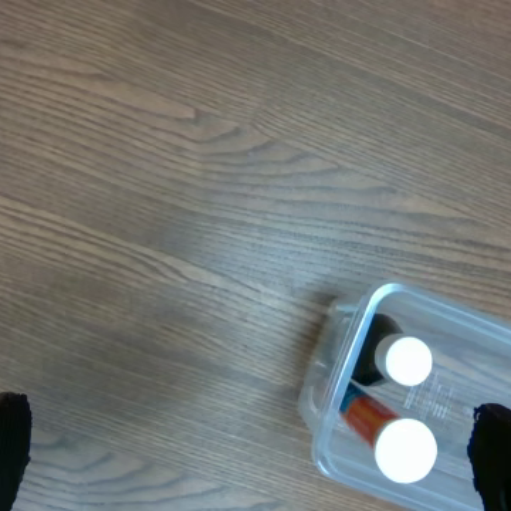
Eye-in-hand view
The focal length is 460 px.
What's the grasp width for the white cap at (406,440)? Maybe 3.3 centimetres.
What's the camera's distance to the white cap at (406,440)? I'd say 25.0 centimetres.
